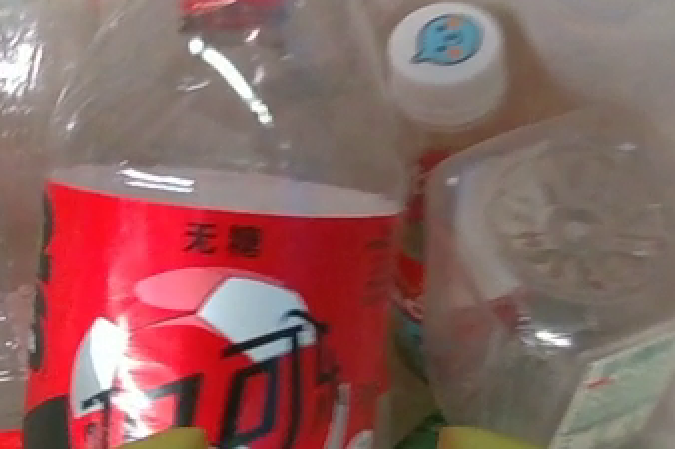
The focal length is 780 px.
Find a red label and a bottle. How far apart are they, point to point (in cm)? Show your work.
Red label: pixel (230, 324), depth ≈ 12.7 cm
Bottle: pixel (224, 188), depth ≈ 13.5 cm
Gap in the image plane ≈ 2.2 cm
Depth gap = 13.5 − 12.7 = 0.8 cm
Distance = √(gap in the image plane² + depth gap²) = √(2.2² + 0.8²) = 2.3 cm
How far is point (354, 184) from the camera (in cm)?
14.9
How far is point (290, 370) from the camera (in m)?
0.131
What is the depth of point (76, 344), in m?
0.133
